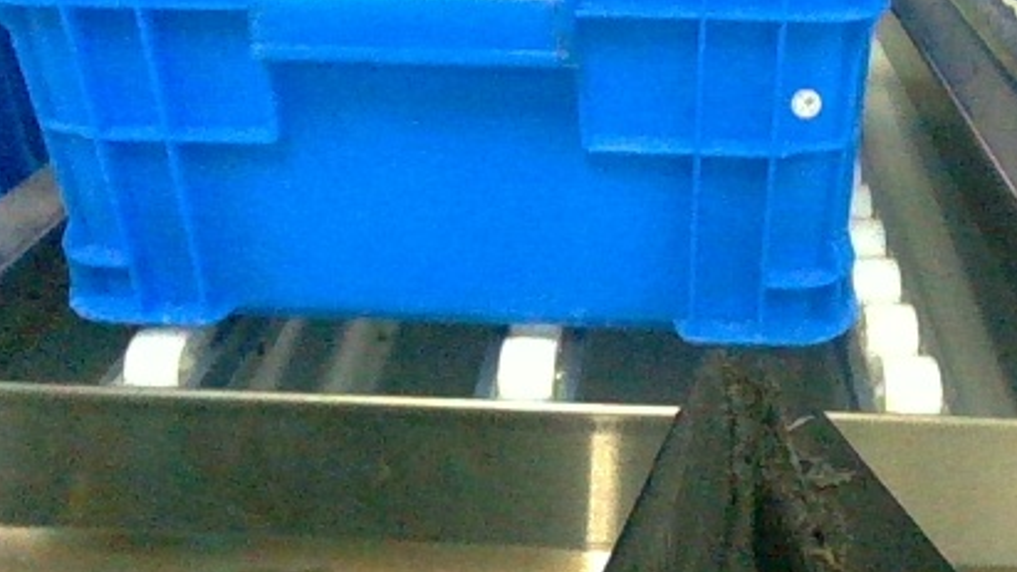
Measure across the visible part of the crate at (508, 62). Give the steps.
Real size ≈ 29.5 cm
Edge pixels: (16, 45), (864, 75)
Apparent size = √((864 − 16)² + (75 − 45)²) = 849 px
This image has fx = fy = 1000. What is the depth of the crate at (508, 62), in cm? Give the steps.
Depth = focal length × real size / apparent size = 1000 × 29.5 / 849 = 34.7 cm
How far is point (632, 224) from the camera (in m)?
0.363
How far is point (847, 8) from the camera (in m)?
0.322
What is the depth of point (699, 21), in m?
0.324
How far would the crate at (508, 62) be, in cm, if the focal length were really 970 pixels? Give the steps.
Depth = focal length × real size / apparent size = 970 × 29.5 / 849 = 33.7 cm
